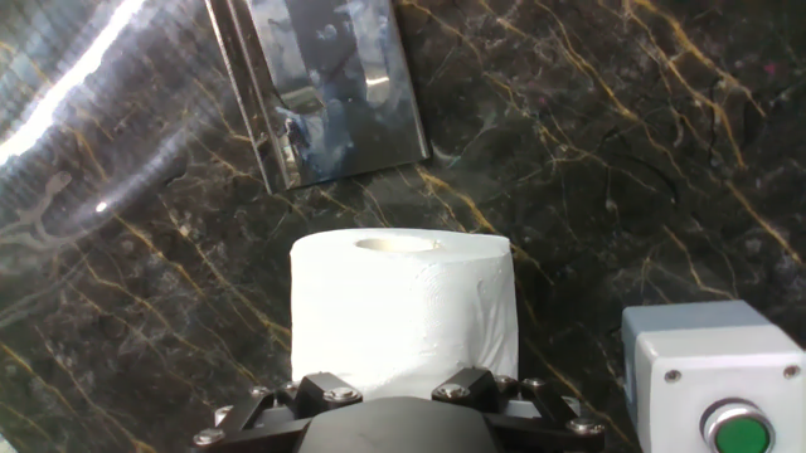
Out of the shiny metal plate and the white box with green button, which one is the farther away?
That's the shiny metal plate.

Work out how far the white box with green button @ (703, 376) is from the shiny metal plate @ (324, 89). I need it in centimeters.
My estimate is 25.1 cm.

